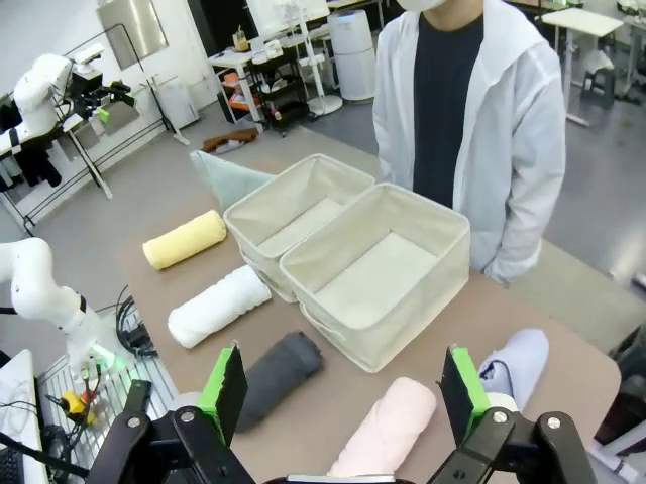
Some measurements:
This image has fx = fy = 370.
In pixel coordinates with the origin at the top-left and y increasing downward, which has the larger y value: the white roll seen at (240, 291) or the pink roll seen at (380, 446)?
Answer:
The pink roll.
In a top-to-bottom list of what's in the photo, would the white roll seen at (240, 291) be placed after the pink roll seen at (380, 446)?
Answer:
No.
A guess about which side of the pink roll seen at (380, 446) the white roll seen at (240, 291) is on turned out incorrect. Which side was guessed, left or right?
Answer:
Right.
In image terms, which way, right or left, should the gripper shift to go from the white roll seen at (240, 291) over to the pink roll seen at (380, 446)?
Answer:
Right.
